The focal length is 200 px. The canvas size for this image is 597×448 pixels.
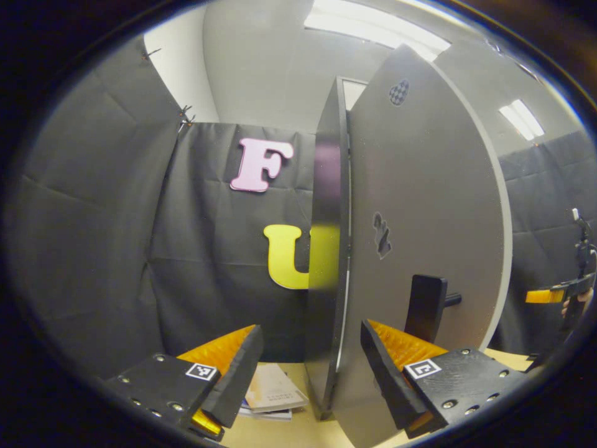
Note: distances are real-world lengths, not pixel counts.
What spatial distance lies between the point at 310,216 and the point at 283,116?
85.26 inches

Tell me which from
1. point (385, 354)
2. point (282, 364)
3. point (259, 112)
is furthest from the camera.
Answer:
point (259, 112)

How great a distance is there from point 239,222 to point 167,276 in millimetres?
436

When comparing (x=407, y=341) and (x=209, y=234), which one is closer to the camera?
(x=407, y=341)

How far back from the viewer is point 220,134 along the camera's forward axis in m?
0.93

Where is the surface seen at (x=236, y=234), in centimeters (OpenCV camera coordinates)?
(-27.7, 5.4, 84.7)

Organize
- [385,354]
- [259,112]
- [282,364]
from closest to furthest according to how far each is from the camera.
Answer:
[385,354]
[282,364]
[259,112]

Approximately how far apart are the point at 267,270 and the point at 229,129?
2.848 feet

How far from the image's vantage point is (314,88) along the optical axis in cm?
175.4

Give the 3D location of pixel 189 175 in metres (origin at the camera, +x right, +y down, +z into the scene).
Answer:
(-0.537, -0.270, 0.849)

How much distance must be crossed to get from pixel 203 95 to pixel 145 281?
82.47 inches

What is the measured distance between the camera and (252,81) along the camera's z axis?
1656mm

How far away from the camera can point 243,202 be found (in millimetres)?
883

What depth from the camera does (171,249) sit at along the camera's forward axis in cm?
74.4

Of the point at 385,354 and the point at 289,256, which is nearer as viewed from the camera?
the point at 385,354

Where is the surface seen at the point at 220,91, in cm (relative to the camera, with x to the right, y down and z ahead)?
(-97.7, -184.7, 176.9)

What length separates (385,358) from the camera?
79 mm

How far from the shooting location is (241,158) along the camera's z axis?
922 mm

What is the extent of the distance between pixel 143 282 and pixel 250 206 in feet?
2.04

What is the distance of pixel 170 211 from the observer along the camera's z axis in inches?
30.86

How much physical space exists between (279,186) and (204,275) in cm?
57.7

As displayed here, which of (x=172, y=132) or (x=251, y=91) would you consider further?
(x=251, y=91)

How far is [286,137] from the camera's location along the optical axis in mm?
980
